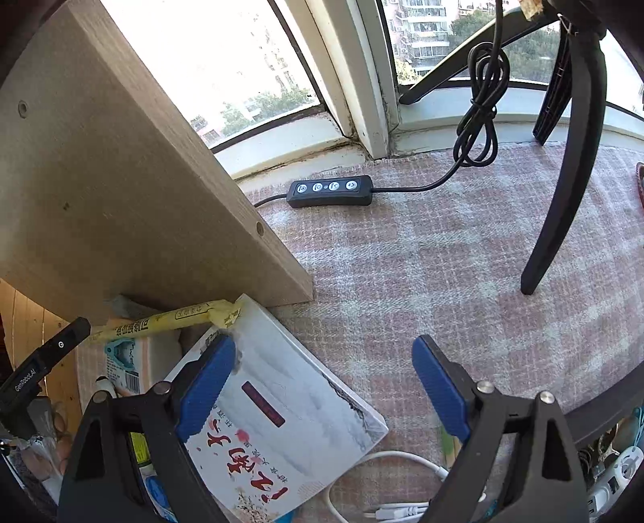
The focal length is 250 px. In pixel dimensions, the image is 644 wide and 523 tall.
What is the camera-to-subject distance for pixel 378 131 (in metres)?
0.194

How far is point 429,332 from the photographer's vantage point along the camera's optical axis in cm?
16.0

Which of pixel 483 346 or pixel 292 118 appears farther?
pixel 292 118

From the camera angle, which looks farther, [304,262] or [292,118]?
[292,118]

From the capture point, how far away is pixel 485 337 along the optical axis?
0.145m

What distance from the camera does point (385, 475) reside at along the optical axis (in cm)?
13.6

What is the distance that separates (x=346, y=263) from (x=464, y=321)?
10.1cm

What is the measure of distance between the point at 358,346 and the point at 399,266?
66 millimetres

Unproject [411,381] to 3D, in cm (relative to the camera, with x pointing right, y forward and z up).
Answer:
(6.2, 15.4, -8.0)

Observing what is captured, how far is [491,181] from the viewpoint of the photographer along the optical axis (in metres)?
0.171

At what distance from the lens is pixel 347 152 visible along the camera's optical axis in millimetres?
224

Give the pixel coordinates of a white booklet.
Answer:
[290,406]

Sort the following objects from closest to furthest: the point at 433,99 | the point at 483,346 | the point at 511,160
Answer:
the point at 483,346 < the point at 511,160 < the point at 433,99

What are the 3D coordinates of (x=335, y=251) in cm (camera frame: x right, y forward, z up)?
(1.0, 20.0, 1.4)

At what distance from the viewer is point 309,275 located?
19.6 centimetres

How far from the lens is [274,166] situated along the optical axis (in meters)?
0.257

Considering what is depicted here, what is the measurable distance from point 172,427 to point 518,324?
0.208 metres

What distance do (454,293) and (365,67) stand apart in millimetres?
179
